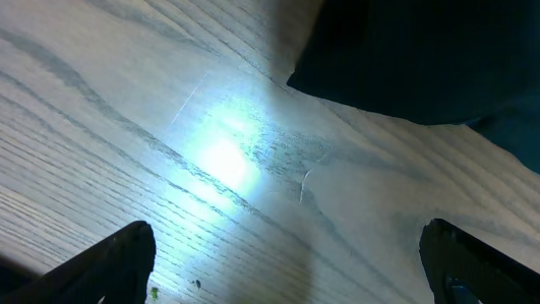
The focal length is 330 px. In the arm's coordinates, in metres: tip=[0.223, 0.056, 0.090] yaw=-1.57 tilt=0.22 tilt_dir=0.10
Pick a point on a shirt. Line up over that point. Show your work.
Shirt: pixel (469, 29)
Going straight down, the gripper lands at: (290, 137)
Error right in the image ≈ 0.095 m
Error up in the image ≈ 0.063 m
Image right, in the arm's axes = (cos(yaw), sin(yaw)) = (cos(-1.57), sin(-1.57)) = (0.001, -1.000)
Image up, in the arm's axes = (-sin(yaw), cos(yaw)) = (1.000, 0.001)
Move = error right × image right + error up × image up = 0.095 × (0.001, -1.000) + 0.063 × (1.000, 0.001) = (0.063, -0.095) m
Target = tip + move = (0.223, 0.056) + (0.063, -0.095) = (0.286, -0.039) m
Distance to move = √(0.063² + (-0.095)²) = 0.114 m
Already lined up (within 0.02 m)? 0.114 ≥ 0.02, so no
